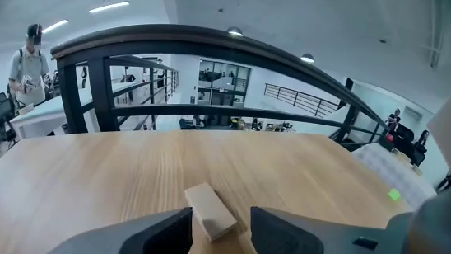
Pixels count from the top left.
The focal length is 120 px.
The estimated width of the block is 3.2 cm.
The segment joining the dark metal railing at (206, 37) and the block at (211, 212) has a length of 39.1 cm.
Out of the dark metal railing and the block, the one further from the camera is the dark metal railing.
